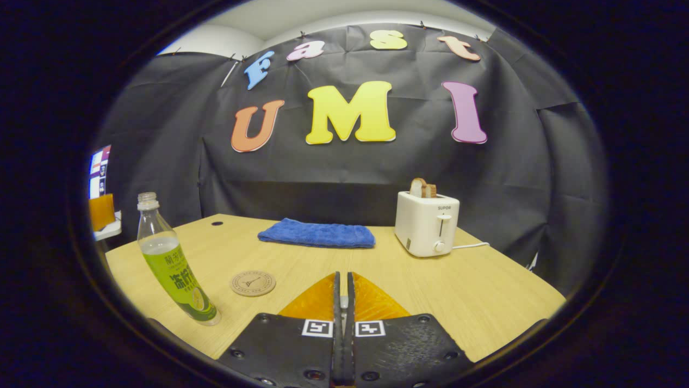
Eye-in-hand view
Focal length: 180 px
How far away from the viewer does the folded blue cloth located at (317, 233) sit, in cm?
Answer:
51.7
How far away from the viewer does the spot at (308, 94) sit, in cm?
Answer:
66.4
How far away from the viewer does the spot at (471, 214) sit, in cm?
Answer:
55.7
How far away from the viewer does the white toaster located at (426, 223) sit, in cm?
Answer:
37.5
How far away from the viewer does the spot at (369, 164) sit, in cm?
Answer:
62.3
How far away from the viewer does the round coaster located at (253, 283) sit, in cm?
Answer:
25.3
